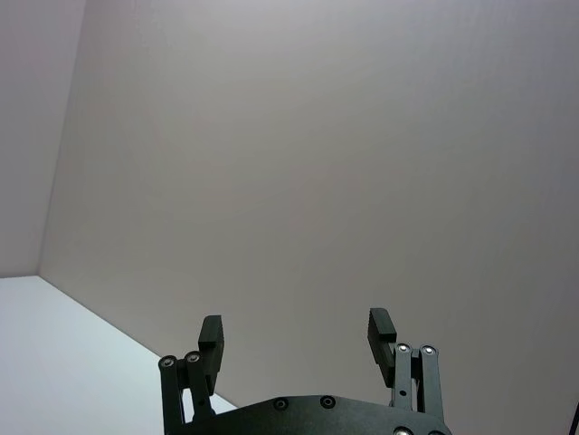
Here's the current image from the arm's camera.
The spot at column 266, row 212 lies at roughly 20.1 in from the camera.
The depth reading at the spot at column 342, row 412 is 3.8 in.
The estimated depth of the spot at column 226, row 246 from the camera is 21.4 in.
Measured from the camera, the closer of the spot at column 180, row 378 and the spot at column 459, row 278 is the spot at column 180, row 378.
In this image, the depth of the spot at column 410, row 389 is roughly 4.7 in.
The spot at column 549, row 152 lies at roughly 13.5 in from the camera.
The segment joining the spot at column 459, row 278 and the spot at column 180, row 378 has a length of 13.0 in.
